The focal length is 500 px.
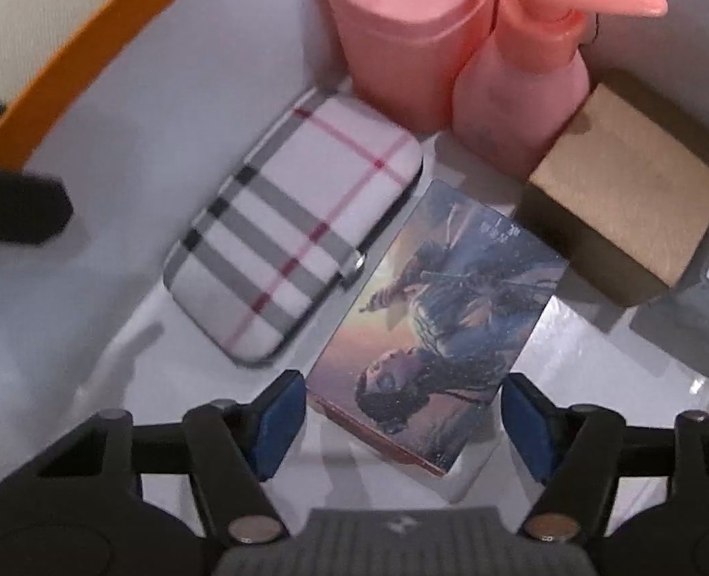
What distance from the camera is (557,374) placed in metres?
0.19

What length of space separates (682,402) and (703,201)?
0.277 feet

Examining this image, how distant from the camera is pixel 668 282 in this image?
0.14m

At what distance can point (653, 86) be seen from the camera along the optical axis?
0.519 ft

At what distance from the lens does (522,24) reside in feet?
0.42

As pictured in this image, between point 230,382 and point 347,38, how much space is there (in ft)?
0.49

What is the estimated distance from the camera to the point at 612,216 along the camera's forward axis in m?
0.15

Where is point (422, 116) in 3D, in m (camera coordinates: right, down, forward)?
(0.028, -0.072, 0.204)

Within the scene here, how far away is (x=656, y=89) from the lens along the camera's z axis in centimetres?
15.8

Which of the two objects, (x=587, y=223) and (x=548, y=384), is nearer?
(x=587, y=223)

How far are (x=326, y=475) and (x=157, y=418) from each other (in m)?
0.08

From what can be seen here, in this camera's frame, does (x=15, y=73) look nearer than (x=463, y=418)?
No

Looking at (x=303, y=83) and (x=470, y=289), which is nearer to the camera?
(x=470, y=289)

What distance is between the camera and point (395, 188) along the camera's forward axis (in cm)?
20.4

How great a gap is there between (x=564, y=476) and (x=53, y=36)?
314 millimetres

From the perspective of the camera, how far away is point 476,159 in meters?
0.21

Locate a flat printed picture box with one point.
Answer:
[433, 320]

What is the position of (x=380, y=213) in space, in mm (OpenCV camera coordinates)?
(10, -30, 204)
